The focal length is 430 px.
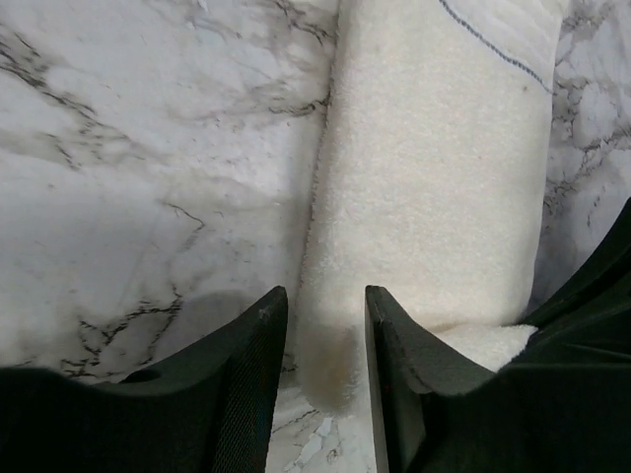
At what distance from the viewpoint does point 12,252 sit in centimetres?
12.4

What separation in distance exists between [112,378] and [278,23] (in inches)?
5.50

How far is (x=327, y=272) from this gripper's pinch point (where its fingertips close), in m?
0.020

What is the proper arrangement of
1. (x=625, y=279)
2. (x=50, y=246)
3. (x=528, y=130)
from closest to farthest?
(x=50, y=246), (x=625, y=279), (x=528, y=130)

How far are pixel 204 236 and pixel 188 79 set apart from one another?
54mm

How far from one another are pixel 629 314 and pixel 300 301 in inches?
6.72

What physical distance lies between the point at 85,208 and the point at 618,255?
0.249 meters

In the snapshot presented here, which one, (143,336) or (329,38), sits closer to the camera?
(143,336)

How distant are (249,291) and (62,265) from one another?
0.061m

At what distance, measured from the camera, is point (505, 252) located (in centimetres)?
22.4

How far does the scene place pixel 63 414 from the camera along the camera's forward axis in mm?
39

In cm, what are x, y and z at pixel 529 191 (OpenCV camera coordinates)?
(12.3, -2.6, 23.5)

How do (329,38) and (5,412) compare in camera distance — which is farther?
(329,38)

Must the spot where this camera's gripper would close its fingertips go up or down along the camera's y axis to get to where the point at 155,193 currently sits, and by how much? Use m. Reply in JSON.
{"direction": "up", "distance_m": 0.034}

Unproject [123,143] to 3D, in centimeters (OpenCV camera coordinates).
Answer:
(-6.0, -2.9, 13.9)

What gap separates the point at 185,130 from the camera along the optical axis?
0.488 ft

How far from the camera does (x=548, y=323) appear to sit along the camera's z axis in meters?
0.226

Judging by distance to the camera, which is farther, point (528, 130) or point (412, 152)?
point (528, 130)

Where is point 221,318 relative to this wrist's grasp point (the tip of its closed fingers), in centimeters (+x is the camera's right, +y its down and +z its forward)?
(-3.7, 1.0, 0.9)

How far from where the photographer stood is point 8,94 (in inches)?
4.83

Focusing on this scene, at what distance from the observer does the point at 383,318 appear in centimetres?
10.9

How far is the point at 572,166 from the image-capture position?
0.984 feet

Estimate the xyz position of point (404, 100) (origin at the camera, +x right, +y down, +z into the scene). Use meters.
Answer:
(0.040, -0.060, 0.186)

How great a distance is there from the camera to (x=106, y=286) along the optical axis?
0.137 metres

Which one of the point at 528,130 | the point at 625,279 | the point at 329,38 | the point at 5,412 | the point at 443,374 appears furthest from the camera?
the point at 528,130

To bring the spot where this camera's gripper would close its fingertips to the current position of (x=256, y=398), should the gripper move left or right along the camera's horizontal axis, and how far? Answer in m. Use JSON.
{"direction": "left", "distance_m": 0.018}

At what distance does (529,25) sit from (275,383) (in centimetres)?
23.1
